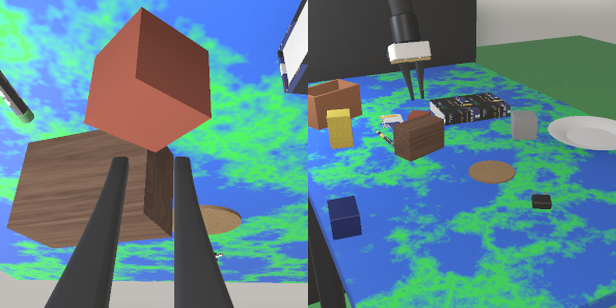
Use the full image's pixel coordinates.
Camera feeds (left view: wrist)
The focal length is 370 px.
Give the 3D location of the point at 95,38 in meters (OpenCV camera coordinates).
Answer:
(-0.030, -0.060, 0.197)

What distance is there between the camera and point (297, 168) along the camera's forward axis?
313mm

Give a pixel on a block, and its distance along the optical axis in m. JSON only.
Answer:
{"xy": [77, 183], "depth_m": 0.256}

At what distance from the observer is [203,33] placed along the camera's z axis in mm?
190

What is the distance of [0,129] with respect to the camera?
0.279m

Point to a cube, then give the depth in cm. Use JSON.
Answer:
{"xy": [149, 84], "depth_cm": 16.0}

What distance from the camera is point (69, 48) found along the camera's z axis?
20.4 centimetres

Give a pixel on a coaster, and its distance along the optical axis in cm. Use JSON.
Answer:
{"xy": [217, 219], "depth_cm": 41.7}

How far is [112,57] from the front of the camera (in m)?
0.186

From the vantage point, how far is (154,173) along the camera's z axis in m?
0.253

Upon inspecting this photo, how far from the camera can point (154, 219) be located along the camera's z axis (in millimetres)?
241

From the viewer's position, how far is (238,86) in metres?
0.224
